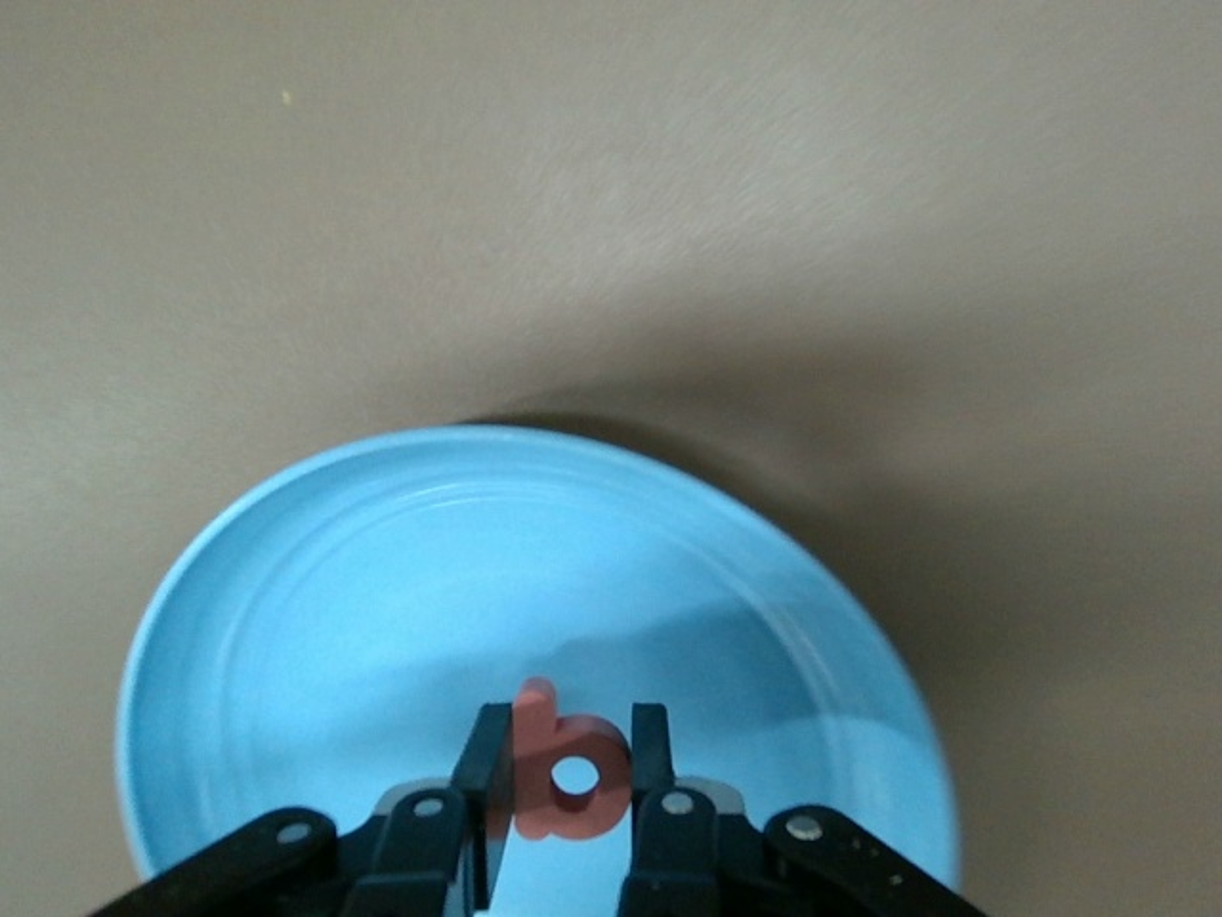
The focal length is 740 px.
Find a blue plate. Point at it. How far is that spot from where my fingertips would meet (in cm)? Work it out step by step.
Where the fingertips would meet: at (570, 746), depth ≈ 16.4 cm
Blue plate: at (384, 591), depth ≈ 18.1 cm
Forward = object depth − fingertip depth = 18.1 − 16.4 = 1.7 cm
Right of the fingertips ≈ -4.7 cm
Down from the fingertips ≈ -3.2 cm
Straight-line distance = √(forward² + right² + down²) = √(1.7² + (-4.7)² + (-3.2)²) = 5.9 cm
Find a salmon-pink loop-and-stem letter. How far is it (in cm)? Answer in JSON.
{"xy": [548, 736], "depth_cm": 15.1}
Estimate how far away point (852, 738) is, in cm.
16.4
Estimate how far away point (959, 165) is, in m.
0.145
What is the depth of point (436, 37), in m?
0.154
